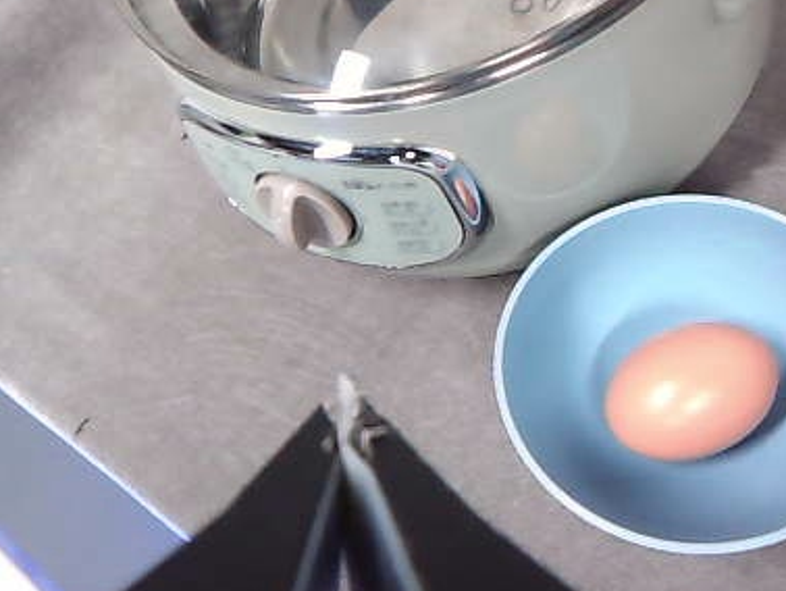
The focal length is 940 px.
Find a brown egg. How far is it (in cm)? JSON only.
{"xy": [689, 394], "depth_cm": 31.2}
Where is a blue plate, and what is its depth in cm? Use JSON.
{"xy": [558, 394], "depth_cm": 34.2}
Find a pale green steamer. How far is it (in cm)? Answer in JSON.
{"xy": [500, 100], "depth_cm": 28.6}
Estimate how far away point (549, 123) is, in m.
0.30
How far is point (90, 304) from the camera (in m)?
0.46
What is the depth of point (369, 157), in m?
0.30
